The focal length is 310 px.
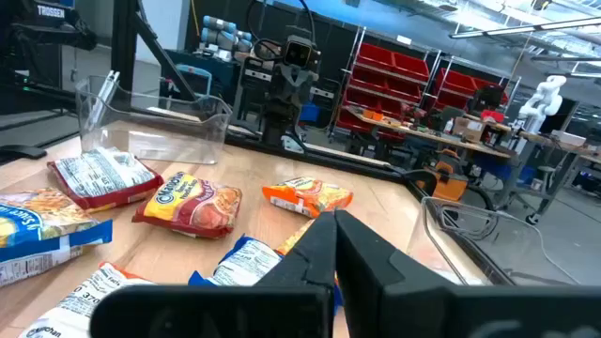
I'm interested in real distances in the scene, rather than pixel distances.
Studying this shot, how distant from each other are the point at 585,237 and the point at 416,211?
3983 millimetres

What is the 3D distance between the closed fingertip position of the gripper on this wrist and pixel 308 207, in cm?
37.5

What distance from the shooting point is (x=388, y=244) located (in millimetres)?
77

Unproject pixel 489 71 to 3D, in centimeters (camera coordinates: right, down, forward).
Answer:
(280.7, -147.7, 451.0)

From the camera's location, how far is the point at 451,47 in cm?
459.5

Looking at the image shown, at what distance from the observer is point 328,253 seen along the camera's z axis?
2.82 inches

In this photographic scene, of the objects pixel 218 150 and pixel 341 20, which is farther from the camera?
pixel 341 20

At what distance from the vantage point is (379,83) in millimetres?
4084

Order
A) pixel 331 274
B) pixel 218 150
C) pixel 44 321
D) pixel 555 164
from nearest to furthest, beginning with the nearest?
pixel 331 274 < pixel 44 321 < pixel 218 150 < pixel 555 164

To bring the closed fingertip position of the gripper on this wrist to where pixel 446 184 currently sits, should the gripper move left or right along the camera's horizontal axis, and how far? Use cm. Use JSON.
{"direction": "right", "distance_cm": 132.6}

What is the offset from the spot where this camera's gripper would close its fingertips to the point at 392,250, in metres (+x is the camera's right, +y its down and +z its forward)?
(0.011, 0.001, -0.036)

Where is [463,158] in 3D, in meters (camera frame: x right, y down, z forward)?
(1.728, -0.131, 3.241)

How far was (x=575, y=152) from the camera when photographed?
9.908 feet

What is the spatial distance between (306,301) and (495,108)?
4.91 m

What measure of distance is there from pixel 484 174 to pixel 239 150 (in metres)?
3.64

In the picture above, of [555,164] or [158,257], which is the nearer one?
[158,257]

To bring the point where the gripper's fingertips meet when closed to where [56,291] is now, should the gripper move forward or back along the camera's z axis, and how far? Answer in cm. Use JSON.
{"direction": "forward", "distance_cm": 14.7}

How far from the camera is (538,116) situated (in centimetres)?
295.7

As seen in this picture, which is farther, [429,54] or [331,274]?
[429,54]

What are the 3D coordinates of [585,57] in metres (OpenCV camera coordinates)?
(4.131, -1.644, 4.396)

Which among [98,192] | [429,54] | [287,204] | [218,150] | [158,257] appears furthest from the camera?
[429,54]

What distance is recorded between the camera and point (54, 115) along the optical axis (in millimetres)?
617

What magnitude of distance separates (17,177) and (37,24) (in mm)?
432

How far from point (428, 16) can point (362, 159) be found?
4512mm

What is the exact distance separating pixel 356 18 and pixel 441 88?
1.58 meters

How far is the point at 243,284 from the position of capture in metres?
0.27

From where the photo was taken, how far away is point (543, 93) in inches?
116.66
